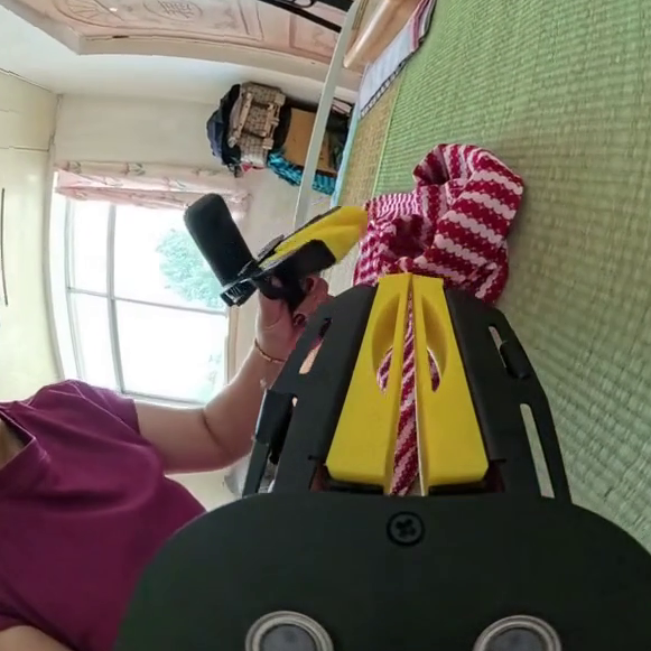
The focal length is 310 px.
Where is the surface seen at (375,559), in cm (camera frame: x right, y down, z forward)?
(0.6, 3.9, 4.5)

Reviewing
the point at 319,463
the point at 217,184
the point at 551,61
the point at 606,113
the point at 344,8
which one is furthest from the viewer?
the point at 217,184

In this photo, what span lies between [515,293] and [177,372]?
3594mm

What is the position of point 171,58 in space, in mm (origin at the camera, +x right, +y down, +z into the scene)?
(-963, -1382, 1280)

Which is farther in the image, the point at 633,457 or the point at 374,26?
the point at 374,26

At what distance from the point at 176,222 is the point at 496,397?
3021 millimetres

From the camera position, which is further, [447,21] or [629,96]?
[447,21]

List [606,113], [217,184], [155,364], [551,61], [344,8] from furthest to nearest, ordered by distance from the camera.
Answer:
[155,364] > [217,184] > [344,8] > [551,61] > [606,113]

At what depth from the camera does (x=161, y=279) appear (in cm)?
285.5

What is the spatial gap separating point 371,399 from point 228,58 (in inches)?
75.85

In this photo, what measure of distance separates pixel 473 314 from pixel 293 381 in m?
0.06

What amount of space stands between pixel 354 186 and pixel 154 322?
9.983 ft

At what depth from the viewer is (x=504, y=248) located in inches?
6.67

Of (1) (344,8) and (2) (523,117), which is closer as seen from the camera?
(2) (523,117)

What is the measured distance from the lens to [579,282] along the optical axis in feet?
0.39

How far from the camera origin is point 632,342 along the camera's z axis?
0.09 m

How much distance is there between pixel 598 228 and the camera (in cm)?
10.6

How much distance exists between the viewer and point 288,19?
920 mm

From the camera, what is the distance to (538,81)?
0.433 feet

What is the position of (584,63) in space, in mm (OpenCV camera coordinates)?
(137, -149, 94)

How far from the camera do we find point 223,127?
1.61 meters

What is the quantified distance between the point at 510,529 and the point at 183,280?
3194mm

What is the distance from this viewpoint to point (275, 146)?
1798mm
